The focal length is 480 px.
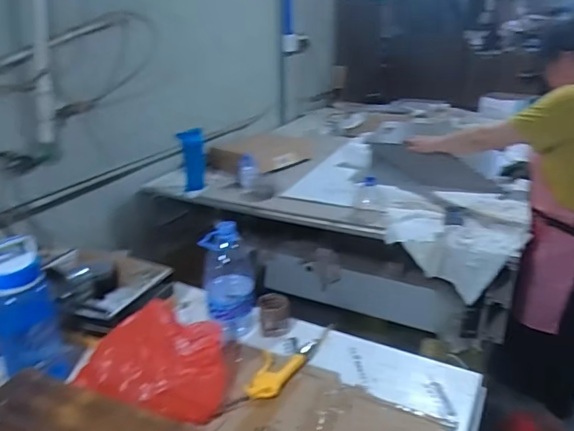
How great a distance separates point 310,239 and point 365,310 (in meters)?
0.428

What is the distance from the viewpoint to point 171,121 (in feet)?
6.051

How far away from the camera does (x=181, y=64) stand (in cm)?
185.7

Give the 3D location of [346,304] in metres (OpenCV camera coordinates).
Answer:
(0.263, 0.396, 2.117)

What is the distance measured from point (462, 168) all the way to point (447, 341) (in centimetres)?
62.5

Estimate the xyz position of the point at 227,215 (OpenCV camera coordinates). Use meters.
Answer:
(-0.259, 0.002, 2.084)

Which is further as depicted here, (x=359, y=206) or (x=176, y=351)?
(x=359, y=206)

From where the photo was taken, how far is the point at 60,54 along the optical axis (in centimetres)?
141.5

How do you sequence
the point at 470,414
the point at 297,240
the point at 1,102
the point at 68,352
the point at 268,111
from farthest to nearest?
the point at 268,111 > the point at 297,240 > the point at 1,102 > the point at 68,352 > the point at 470,414

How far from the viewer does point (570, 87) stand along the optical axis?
1.311m

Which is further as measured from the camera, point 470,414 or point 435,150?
point 435,150

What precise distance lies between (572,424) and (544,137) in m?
0.944

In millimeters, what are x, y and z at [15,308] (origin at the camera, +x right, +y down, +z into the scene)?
(-465, 159, 817)

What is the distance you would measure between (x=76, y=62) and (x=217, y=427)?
3.905 ft

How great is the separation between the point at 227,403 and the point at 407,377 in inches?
13.25

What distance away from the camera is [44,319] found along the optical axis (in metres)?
0.862

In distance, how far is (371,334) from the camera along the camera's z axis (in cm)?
223.7

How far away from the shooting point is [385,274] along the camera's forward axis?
194.7 centimetres

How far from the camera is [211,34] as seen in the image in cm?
203.1

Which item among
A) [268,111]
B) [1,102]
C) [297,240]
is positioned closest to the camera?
[1,102]

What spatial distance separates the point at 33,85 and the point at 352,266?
131.1 cm

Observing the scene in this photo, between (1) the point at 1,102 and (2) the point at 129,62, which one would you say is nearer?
(1) the point at 1,102

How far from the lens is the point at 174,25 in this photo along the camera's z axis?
5.857 ft
